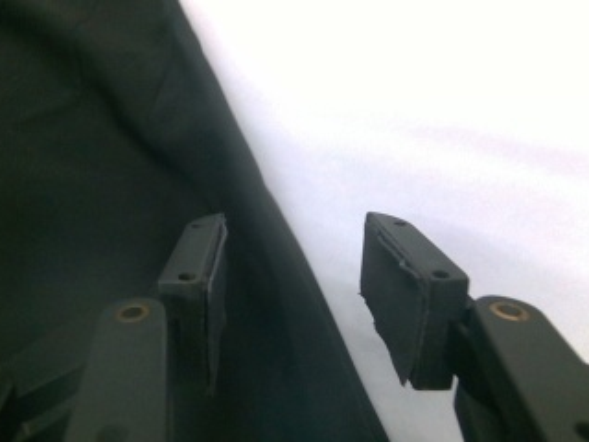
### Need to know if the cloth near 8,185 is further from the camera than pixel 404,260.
yes

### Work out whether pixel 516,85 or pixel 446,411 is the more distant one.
That would be pixel 516,85.

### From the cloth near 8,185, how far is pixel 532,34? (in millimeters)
Somewhere around 231 millimeters.

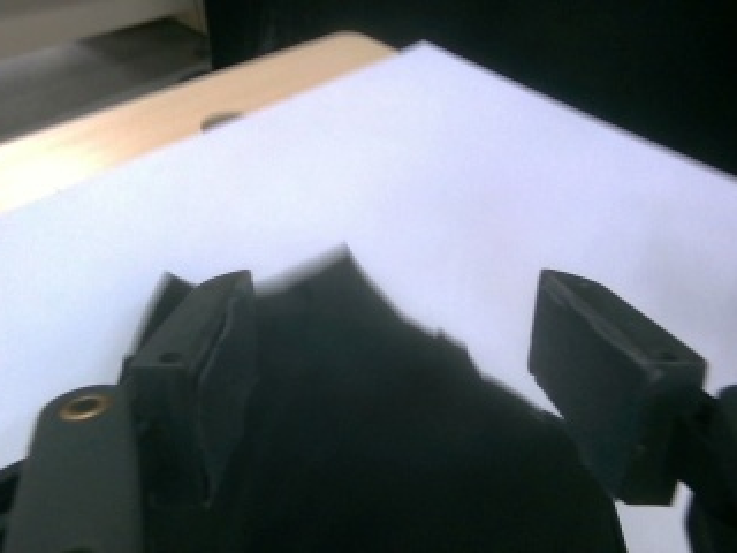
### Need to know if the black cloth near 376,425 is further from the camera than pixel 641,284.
no

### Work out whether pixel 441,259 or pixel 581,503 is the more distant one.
That would be pixel 441,259.

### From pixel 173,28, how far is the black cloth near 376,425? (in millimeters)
Somewhere around 2107 millimeters.

